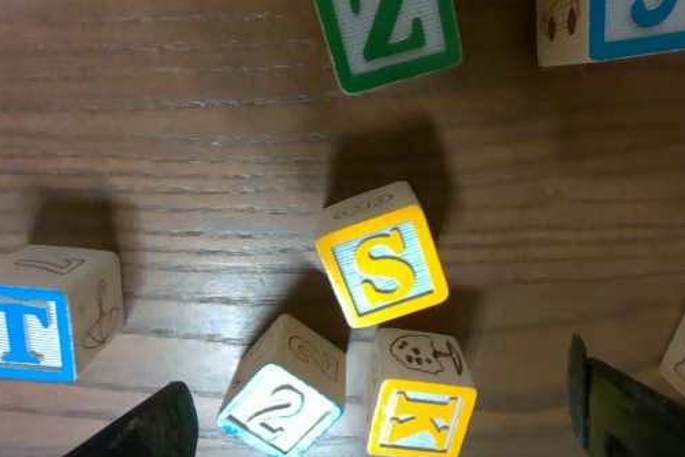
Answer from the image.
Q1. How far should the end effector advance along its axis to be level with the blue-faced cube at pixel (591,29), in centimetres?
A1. 4.3 cm

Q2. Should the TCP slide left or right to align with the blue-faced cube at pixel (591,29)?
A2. right

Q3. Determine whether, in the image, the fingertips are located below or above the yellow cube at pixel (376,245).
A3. below

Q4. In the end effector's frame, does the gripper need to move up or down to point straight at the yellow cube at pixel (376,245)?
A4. up

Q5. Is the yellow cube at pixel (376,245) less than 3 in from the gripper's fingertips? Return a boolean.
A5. true

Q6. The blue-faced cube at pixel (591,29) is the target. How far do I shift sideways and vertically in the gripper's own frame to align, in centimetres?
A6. right by 5.1 cm and up by 7.4 cm

